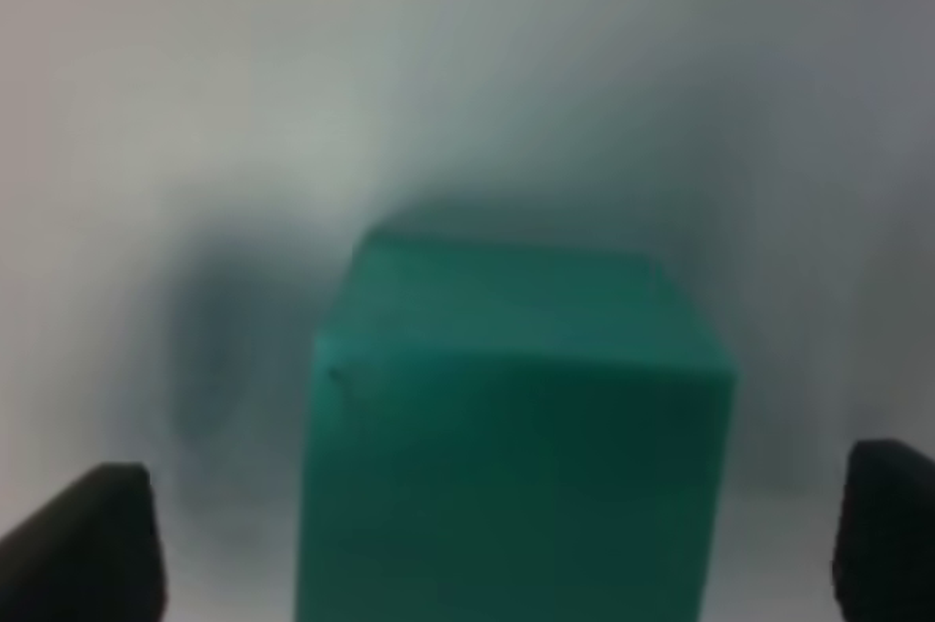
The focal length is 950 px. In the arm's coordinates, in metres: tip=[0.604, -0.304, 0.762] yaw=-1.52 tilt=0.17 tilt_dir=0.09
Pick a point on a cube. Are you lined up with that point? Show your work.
Cube: pixel (518, 431)
Spot straight below the gripper: (487, 507)
Offset right in the picture ≈ 0.003 m
Offset up in the picture ≈ 0.016 m
Picture right, in the arm's axes = (cos(yaw), sin(yaw)) = (cos(-1.52), sin(-1.52)) = (0.051, -0.999)
Picture up, in the arm's axes = (-sin(yaw), cos(yaw)) = (0.999, 0.051)
Move = offset right × picture right + offset up × picture up = 0.003 × (0.051, -0.999) + 0.016 × (0.999, 0.051) = (0.016, -0.002) m
New position = tip + move = (0.604, -0.304) + (0.016, -0.002) = (0.620, -0.306) m
Distance to move = √(0.016² + (-0.002)²) = 0.016 m
Lined up (within 0.02 m)? 0.016 < 0.02, so yes
